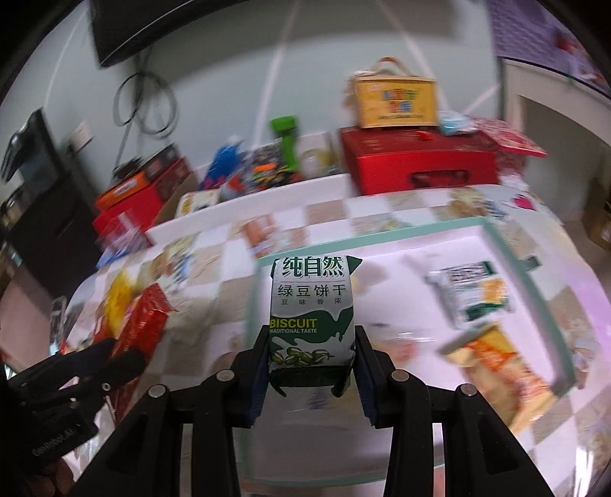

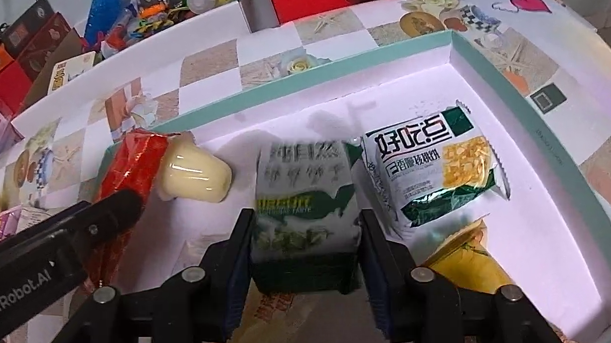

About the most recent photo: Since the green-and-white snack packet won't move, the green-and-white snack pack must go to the left in the image to meet it.
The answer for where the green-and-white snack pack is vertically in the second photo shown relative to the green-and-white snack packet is up.
